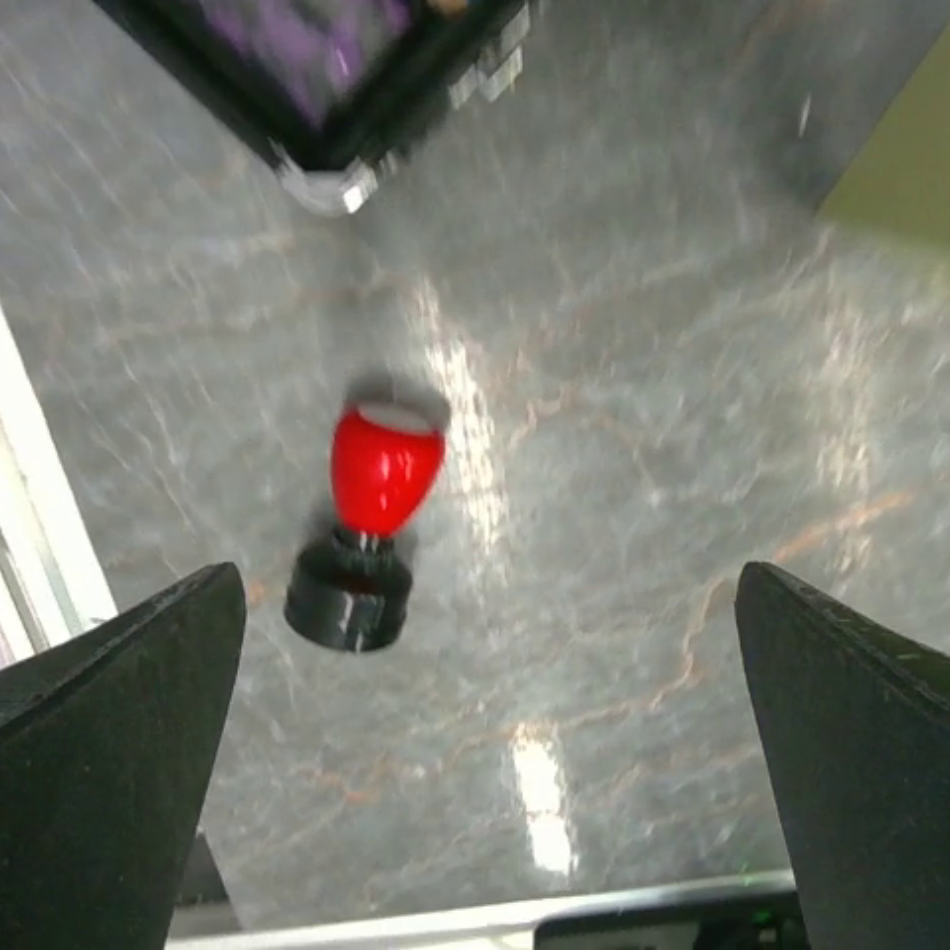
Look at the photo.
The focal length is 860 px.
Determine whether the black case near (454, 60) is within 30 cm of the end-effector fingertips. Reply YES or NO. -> YES
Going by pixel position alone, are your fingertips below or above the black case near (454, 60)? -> below
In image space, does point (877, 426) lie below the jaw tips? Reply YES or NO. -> NO
